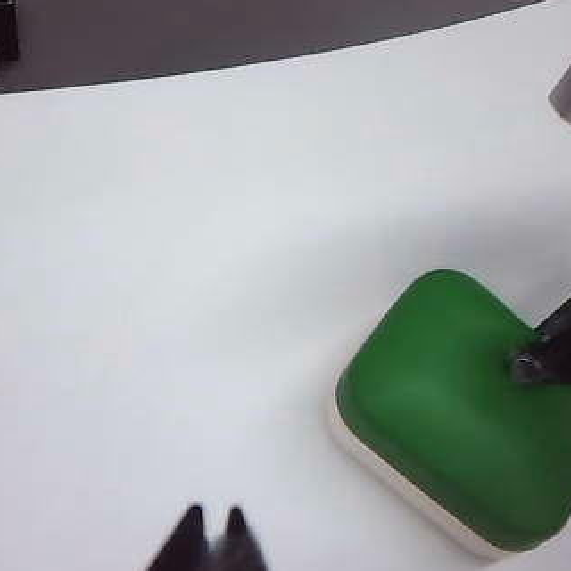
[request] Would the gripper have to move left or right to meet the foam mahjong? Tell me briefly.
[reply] Looks like right.
